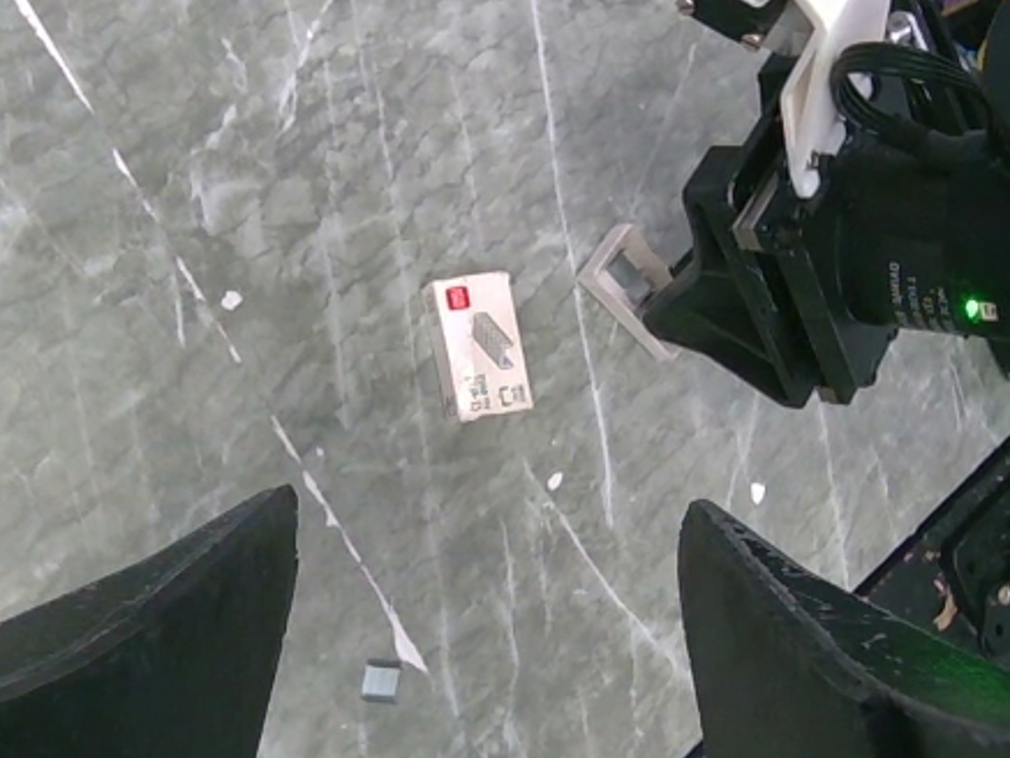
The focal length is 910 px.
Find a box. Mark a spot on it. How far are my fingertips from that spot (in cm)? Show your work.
Where the fingertips would meet: pixel (485, 513), depth ~ 14.9 cm
Box: pixel (474, 329), depth ~ 33.6 cm
Forward = object depth - fingertip depth = 33.6 - 14.9 = 18.7 cm
Right of the fingertips ~ -1.1 cm
Down from the fingertips ~ -4.6 cm
Straight-line distance = sqrt(forward**2 + right**2 + down**2) = sqrt(18.7**2 + (-1.1)**2 + (-4.6)**2) = 19.3 cm
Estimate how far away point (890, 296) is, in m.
0.26
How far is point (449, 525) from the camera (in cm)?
34.4
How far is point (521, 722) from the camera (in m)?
0.35
